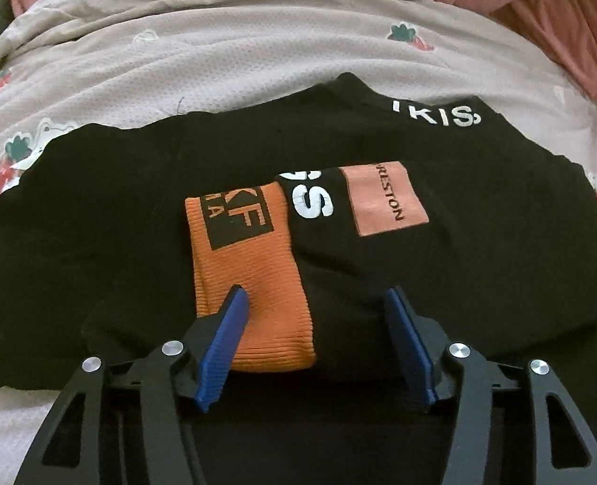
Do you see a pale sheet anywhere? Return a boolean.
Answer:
True
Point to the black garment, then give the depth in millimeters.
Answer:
(x=78, y=252), 119 mm
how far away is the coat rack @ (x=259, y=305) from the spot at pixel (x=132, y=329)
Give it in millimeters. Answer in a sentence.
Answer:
There isn't a coat rack in this view.
